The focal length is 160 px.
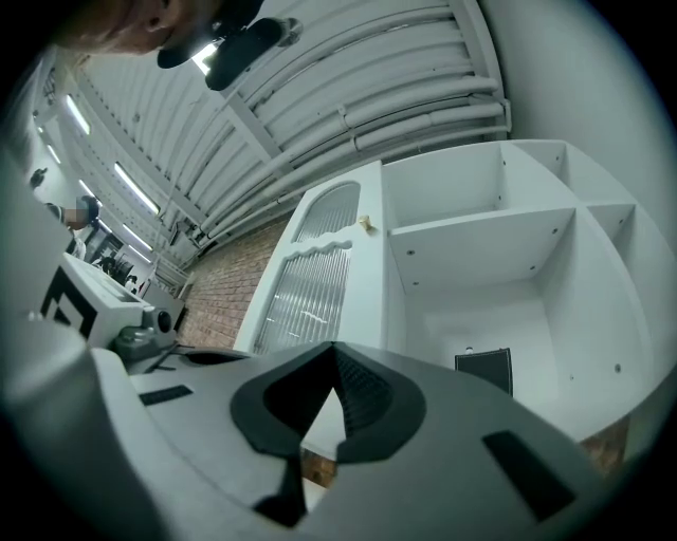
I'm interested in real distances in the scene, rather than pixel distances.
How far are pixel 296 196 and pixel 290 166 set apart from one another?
43.5 centimetres

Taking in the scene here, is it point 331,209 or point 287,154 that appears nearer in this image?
point 331,209

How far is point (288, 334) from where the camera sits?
0.25 meters

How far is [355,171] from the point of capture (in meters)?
0.47

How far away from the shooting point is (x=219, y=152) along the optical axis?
1305 millimetres

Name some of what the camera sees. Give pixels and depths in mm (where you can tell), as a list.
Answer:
- door (312, 285): 292 mm
- shelves (476, 222): 209 mm
- black box (485, 371)

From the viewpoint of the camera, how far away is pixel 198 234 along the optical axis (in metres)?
1.93

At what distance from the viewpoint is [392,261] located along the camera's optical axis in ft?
0.94

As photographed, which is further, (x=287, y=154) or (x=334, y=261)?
(x=287, y=154)

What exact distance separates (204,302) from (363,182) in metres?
1.74

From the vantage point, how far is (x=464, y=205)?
47.2 centimetres

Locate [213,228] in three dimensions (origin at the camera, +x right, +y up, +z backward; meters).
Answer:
(-1.705, 0.516, -1.820)

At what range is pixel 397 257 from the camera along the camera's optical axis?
1.038ft

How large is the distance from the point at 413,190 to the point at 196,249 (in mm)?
3529

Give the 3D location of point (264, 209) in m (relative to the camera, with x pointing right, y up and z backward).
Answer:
(-0.713, 0.553, -1.424)

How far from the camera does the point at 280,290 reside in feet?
1.06

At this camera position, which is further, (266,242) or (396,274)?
(266,242)

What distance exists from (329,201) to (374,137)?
73.3cm
